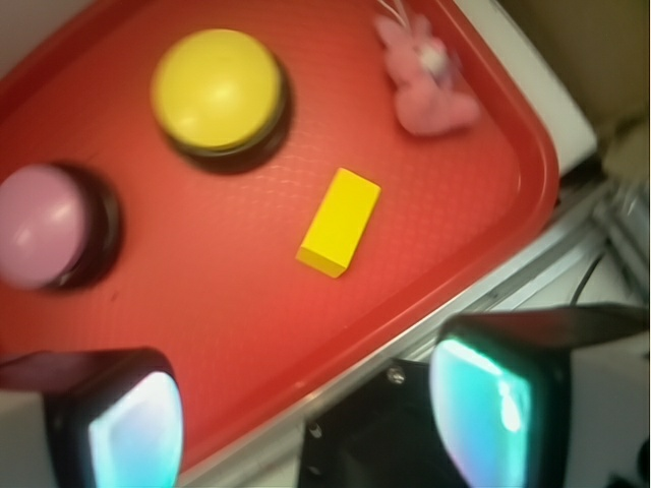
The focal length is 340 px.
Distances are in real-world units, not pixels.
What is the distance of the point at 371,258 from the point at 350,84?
0.117 m

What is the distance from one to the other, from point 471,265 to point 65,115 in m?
0.295

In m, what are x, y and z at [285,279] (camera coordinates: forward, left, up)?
(0.220, 0.016, -0.020)

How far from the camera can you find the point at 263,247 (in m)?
0.220

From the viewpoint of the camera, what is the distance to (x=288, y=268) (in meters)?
0.220

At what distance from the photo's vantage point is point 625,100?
200 mm

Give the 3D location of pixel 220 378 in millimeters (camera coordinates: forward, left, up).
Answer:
(219, 59, -86)

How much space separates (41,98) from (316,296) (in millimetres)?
246

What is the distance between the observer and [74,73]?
226 mm

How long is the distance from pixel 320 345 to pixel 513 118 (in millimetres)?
196

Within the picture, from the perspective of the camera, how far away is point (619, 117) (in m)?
0.210

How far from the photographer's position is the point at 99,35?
8.82 inches

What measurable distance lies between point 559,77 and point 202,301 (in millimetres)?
301

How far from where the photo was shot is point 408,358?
210mm

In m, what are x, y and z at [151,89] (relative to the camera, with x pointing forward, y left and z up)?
(0.225, 0.109, 0.110)

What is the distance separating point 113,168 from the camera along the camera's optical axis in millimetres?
224

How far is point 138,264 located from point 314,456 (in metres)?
0.167

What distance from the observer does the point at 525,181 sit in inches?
8.55
